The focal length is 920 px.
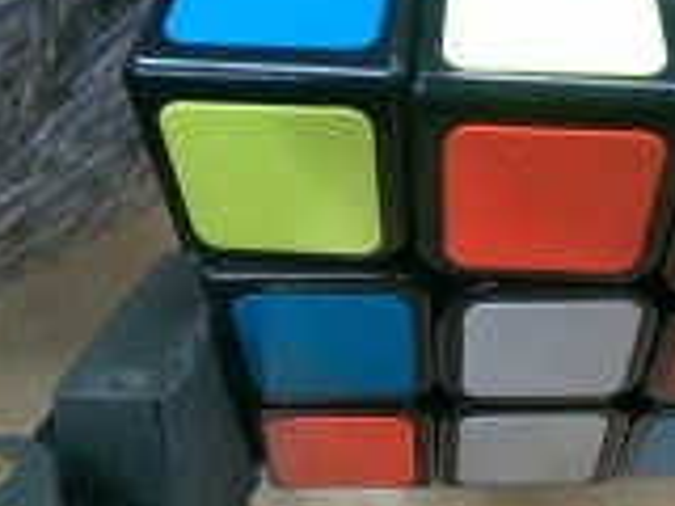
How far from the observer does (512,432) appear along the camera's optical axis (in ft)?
0.298

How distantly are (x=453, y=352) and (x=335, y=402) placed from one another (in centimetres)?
1.4

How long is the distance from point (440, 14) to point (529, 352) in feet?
0.105

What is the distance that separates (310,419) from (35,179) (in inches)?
2.45

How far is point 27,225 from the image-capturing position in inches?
5.38

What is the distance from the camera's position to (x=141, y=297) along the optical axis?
0.085m

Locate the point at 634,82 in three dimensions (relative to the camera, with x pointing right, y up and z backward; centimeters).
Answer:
(2.1, 1.2, -6.2)

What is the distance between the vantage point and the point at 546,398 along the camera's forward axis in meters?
0.087

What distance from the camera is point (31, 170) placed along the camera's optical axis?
13.1 centimetres

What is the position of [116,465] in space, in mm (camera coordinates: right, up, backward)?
(-16, -16, -70)

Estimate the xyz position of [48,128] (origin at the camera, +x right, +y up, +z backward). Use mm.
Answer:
(-38, 17, -129)

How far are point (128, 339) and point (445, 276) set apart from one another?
0.026 meters

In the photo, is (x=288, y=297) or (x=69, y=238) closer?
(x=288, y=297)

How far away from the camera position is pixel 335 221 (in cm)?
7.3

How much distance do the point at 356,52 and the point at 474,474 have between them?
0.172ft

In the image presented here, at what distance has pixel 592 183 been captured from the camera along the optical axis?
6.6cm

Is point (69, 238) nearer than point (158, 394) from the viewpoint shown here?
No

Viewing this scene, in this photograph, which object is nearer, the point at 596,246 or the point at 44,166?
the point at 596,246

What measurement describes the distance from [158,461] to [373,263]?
0.023 metres

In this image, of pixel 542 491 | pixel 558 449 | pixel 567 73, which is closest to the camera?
pixel 567 73

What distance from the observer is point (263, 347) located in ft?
0.277

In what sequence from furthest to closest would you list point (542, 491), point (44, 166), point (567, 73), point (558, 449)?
point (542, 491) → point (44, 166) → point (558, 449) → point (567, 73)

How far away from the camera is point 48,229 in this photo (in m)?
0.138
